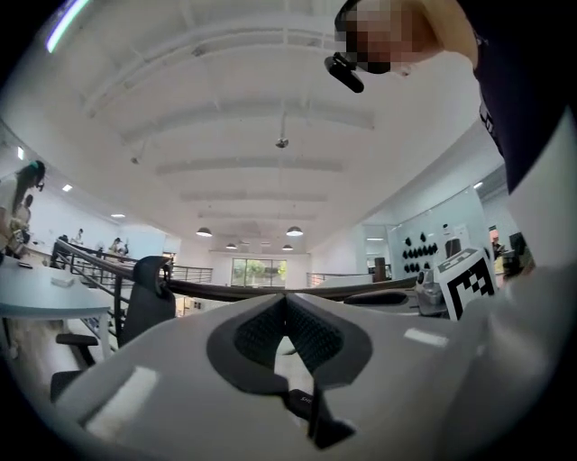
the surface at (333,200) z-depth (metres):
4.41
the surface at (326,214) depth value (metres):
5.04
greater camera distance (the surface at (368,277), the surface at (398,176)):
surface at (368,277)
